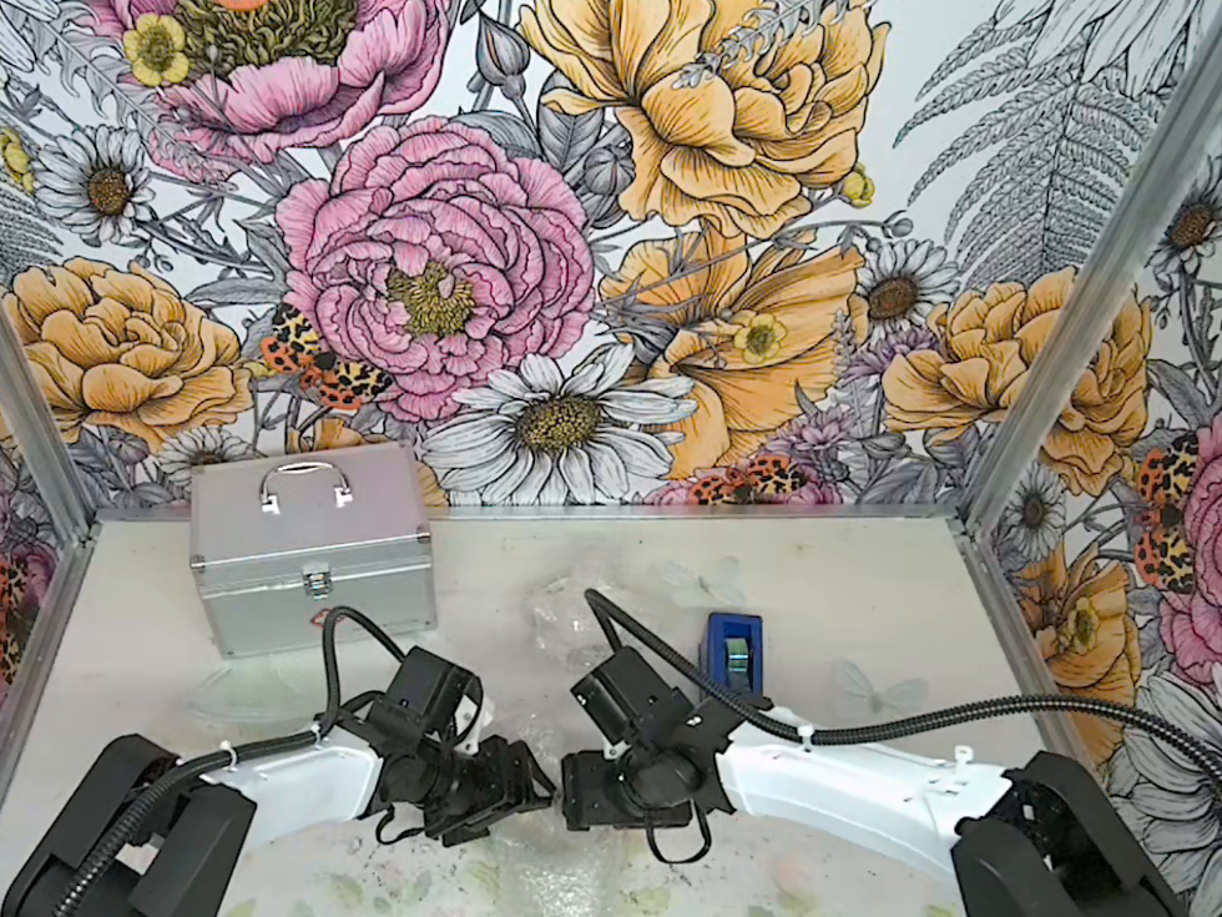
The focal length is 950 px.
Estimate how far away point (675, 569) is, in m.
1.18
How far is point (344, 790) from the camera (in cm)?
65.9
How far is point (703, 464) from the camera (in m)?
1.23
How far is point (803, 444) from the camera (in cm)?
120.2
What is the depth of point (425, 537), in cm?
100.2
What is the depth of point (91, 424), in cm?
116.6
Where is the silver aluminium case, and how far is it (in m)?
(277, 544), 0.998 m
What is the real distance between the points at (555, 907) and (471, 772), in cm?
14.0
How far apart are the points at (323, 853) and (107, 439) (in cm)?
60.3
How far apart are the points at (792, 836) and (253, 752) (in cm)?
58.9
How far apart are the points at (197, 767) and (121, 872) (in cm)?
6.8
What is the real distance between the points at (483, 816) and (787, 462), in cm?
66.5
